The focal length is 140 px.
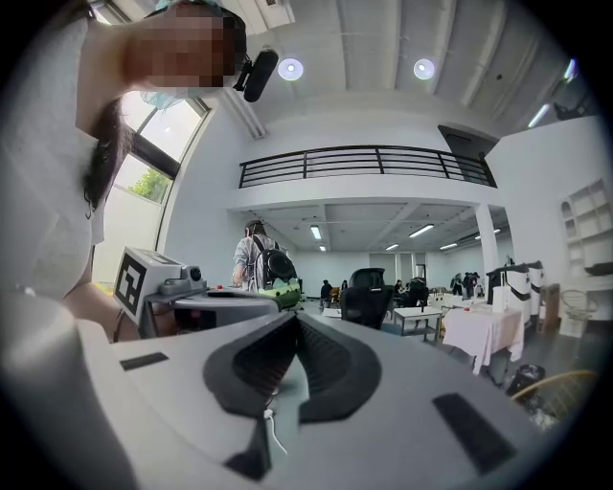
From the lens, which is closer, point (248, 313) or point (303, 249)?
point (248, 313)

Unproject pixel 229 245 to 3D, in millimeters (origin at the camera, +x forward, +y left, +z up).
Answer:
(2765, 1496, -21)

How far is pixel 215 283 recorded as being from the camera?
7.777 feet

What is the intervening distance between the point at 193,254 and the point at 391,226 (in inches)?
176.17

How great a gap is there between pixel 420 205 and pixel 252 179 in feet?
12.16

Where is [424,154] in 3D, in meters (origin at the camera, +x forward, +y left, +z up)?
(2.280, -2.656, 1.961)

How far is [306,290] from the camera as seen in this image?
17.650ft

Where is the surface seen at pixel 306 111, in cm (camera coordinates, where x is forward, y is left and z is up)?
(285.0, -8.2, 332.4)

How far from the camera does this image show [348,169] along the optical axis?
99.92 inches

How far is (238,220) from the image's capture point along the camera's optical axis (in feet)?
10.02

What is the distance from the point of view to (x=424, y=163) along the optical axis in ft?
7.40

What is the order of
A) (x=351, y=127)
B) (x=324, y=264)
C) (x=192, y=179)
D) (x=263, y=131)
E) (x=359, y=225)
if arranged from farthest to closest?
(x=324, y=264) → (x=359, y=225) → (x=263, y=131) → (x=351, y=127) → (x=192, y=179)

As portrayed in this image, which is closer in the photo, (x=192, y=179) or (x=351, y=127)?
(x=192, y=179)

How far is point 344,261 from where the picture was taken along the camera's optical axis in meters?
5.20

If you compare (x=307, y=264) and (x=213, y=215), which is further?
(x=307, y=264)

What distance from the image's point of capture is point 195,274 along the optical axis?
15.8 centimetres

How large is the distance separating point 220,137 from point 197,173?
3.418 ft

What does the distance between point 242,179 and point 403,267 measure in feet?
19.87

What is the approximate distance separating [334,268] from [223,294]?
17.318ft

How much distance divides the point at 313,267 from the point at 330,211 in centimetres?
268.1

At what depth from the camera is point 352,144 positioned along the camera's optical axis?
259.5 cm

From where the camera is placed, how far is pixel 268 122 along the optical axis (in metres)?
3.08

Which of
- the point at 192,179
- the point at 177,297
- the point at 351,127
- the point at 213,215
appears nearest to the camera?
the point at 177,297
